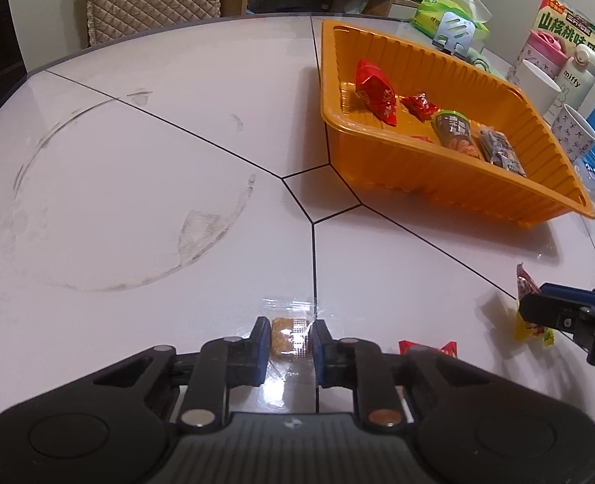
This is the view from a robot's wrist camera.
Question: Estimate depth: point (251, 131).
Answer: 26.2 centimeters

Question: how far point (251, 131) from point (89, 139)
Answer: 15.0 centimeters

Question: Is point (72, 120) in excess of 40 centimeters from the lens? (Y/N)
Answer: N

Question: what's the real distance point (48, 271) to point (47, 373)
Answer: 7.0 centimeters

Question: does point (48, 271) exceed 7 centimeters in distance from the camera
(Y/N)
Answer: Y

